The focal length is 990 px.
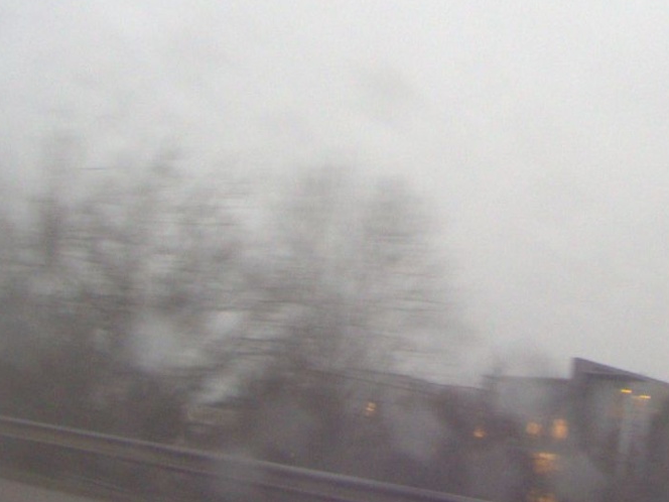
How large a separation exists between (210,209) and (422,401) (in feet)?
35.1

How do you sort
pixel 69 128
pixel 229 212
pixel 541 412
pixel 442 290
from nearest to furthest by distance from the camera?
pixel 69 128
pixel 442 290
pixel 229 212
pixel 541 412

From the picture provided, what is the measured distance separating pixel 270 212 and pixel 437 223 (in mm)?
3620

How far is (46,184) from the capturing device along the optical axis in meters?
21.5

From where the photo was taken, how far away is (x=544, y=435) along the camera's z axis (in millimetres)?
35044

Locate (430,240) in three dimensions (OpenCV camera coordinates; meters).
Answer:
(2.09, -0.22, 21.61)

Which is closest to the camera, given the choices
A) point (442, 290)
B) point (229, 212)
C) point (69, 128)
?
point (69, 128)

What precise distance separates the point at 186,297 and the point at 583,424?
16400mm

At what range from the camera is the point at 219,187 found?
28717mm

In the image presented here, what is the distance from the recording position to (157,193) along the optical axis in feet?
94.9

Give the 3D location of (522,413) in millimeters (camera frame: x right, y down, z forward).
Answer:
(7103, 5816, 36737)

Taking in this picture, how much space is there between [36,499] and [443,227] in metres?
12.2

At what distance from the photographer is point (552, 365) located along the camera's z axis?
118 feet

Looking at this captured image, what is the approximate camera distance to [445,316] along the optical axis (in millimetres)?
20105

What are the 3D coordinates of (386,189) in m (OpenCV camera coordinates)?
(1.17, -1.27, 22.01)

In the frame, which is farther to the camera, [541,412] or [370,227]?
[541,412]

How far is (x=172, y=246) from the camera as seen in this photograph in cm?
2722

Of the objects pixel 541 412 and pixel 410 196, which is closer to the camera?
pixel 410 196

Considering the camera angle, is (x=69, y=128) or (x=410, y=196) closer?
(x=69, y=128)

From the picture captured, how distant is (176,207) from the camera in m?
29.9

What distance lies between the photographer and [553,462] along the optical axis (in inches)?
1302

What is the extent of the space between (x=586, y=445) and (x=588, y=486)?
4170mm

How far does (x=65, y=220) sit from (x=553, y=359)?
20.9 meters
